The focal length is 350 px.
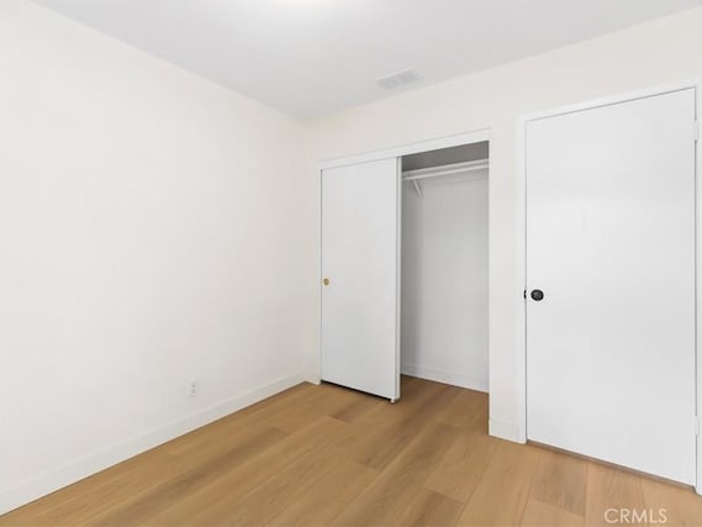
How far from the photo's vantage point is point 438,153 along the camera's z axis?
2.95 meters

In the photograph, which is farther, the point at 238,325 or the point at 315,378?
the point at 315,378

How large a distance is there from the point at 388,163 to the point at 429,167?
2.43 feet

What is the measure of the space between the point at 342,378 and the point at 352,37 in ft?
8.84

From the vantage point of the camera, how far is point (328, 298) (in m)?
3.37

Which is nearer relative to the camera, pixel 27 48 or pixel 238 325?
pixel 27 48

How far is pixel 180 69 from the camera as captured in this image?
242 cm

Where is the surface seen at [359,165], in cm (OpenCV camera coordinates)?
(7, -87, 313)

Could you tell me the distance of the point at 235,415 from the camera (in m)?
2.73

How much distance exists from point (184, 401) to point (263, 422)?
1.92 feet

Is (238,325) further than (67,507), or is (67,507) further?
(238,325)

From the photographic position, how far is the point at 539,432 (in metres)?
2.28

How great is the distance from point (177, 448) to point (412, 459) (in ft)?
4.95

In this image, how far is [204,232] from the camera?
2570 millimetres

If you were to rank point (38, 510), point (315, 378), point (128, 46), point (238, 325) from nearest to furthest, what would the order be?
point (38, 510) → point (128, 46) → point (238, 325) → point (315, 378)

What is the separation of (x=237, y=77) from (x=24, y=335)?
2.07 m

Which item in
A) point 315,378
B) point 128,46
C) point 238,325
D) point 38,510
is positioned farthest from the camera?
point 315,378

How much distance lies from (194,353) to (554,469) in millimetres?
2408

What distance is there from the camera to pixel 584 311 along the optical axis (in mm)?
2149

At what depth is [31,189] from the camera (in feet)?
5.81

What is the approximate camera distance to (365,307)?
10.3ft

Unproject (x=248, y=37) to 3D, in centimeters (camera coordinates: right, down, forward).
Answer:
(-61, -134, 209)

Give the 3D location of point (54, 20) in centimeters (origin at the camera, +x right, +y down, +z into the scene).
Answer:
(-158, -129, 185)
